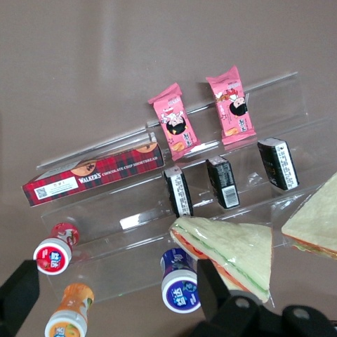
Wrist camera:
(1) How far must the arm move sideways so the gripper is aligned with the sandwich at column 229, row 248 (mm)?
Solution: right by 129 millimeters
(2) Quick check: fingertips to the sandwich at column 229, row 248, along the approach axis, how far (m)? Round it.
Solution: 0.19 meters
